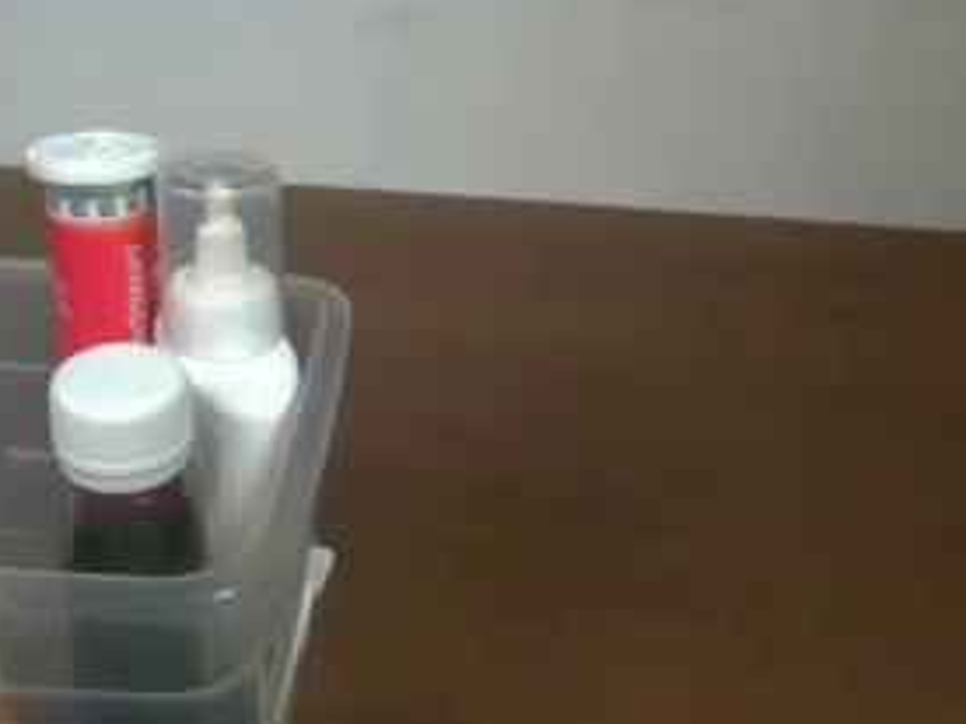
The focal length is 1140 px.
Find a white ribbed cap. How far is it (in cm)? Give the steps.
Pixel: (85, 159)
Opposite edges: (29, 157), (159, 157)
Apparent size = 159 - 29 = 130 px
Physical size ~ 3.3 cm
Depth = focal length * physical size / apparent size = 1140 * 3.3 / 130 = 28.9 cm
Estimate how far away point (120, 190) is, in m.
0.29
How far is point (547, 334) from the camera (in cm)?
50.0
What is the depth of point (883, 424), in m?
0.44
